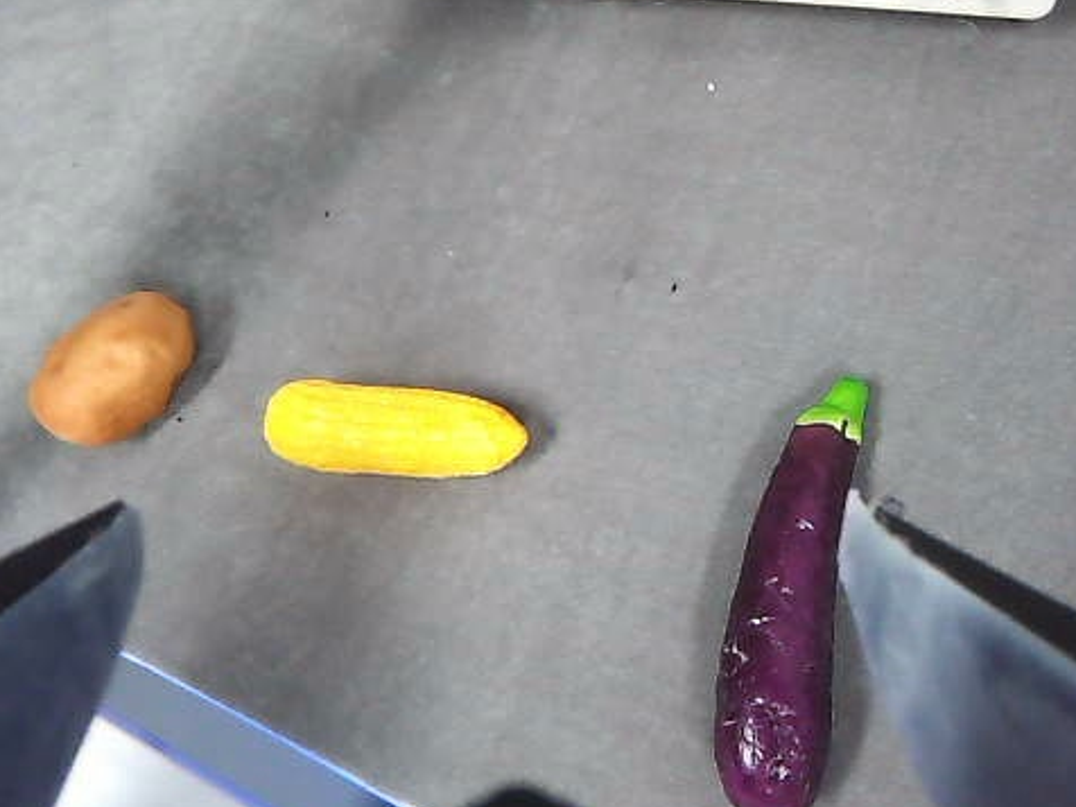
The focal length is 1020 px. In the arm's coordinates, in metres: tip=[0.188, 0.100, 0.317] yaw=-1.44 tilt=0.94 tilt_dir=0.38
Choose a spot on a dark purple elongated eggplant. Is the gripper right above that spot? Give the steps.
Dark purple elongated eggplant: at (796, 591)
Going straight down, the gripper lands at: (764, 803)
Gap right in the picture ≈ 0.021 m
Gap up in the picture ≈ 0.068 m
Picture right, in the arm's axes = (cos(yaw), sin(yaw)) = (cos(-1.44), sin(-1.44)) = (0.130, -0.991)
Picture up, in the arm's axes = (-sin(yaw), cos(yaw)) = (0.991, 0.130)
Move = gap right × picture right + gap up × picture up = 0.021 × (0.130, -0.991) + 0.068 × (0.991, 0.130) = (0.070, -0.012) m
Goal = tip + move = (0.188, 0.100) + (0.070, -0.012) = (0.258, 0.088) m
Distance to move = √(0.070² + (-0.012)²) = 0.071 m
Lined up (within 0.02 m)? 0.071 ≥ 0.02, so no
